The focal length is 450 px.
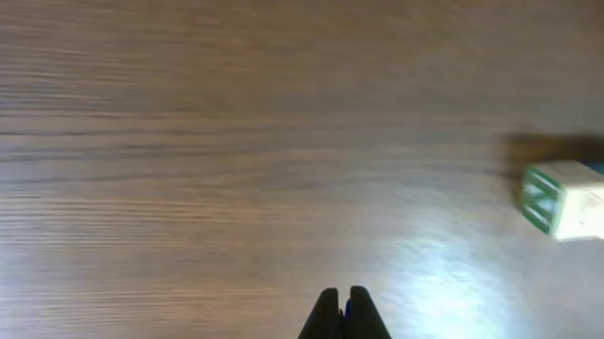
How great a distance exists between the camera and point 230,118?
19.7cm

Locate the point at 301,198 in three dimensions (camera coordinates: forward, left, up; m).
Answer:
(0.216, 0.000, -0.014)

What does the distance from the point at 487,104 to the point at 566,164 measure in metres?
0.061

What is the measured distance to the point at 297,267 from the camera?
23.1cm

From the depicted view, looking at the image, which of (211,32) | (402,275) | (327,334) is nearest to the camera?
(327,334)

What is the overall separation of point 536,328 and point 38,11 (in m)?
0.310

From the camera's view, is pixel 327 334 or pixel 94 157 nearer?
pixel 327 334

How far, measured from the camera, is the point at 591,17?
0.197 meters

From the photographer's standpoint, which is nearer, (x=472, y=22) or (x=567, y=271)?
(x=472, y=22)

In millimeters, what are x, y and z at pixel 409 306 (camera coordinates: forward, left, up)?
(250, -62, -78)

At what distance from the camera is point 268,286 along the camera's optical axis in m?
0.233

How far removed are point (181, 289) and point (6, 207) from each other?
3.27 inches

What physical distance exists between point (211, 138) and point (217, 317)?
0.319 ft

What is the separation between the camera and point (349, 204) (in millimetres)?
220

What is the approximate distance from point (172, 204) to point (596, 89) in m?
0.217

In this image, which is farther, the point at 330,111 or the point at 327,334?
the point at 330,111

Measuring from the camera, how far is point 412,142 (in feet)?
0.695

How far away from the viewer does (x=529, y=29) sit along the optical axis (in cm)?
19.6

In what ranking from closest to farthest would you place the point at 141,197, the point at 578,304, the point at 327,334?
1. the point at 327,334
2. the point at 141,197
3. the point at 578,304

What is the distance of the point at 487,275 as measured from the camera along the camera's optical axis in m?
0.249

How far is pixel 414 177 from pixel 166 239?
123 millimetres

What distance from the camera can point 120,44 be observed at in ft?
0.595

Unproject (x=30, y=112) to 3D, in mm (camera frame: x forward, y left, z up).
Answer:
(188, 108, 23)
